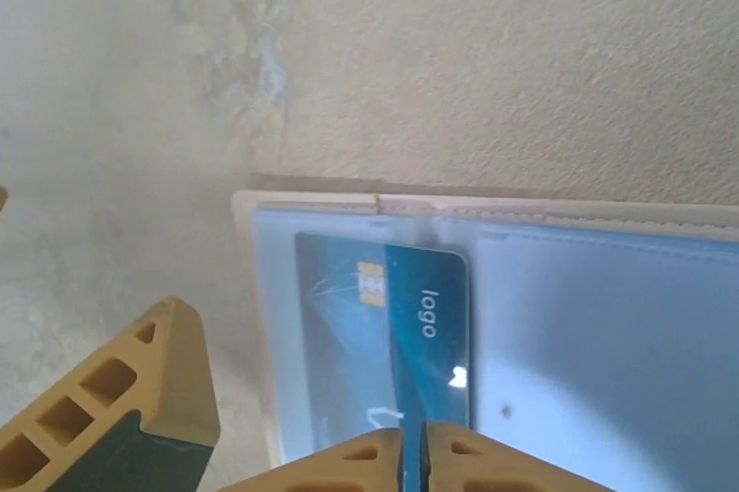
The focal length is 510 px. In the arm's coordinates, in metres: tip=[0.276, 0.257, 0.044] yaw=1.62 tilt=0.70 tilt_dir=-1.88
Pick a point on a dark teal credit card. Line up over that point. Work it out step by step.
Dark teal credit card: pixel (390, 306)
Where the gripper would land: (501, 386)
Error right in the image ≈ -0.032 m
Error up in the image ≈ 0.013 m
Image right, in the arm's axes = (cos(yaw), sin(yaw)) = (cos(1.62), sin(1.62)) = (-0.049, 0.999)
Image up, in the arm's axes = (-sin(yaw), cos(yaw)) = (-0.999, -0.049)
Move = error right × image right + error up × image up = -0.032 × (-0.049, 0.999) + 0.013 × (-0.999, -0.049) = (-0.011, -0.033) m
Target = tip + move = (0.276, 0.257) + (-0.011, -0.033) = (0.265, 0.224) m
Distance to move = √((-0.011)² + (-0.033)²) = 0.035 m
Already lined up (within 0.02 m)? 0.035 ≥ 0.02, so no
